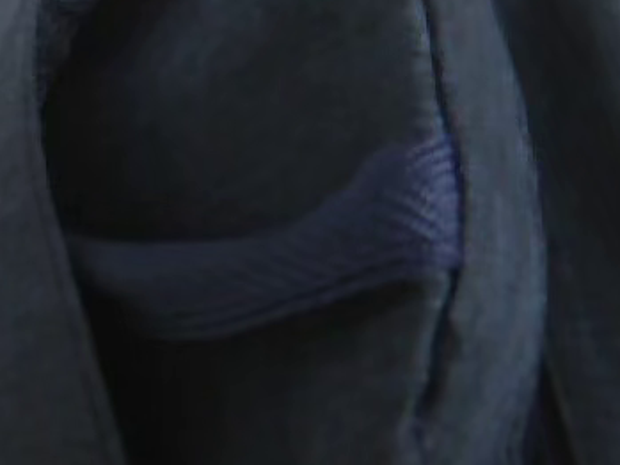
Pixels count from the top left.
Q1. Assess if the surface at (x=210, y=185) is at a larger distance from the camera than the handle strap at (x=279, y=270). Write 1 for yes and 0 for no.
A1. 1

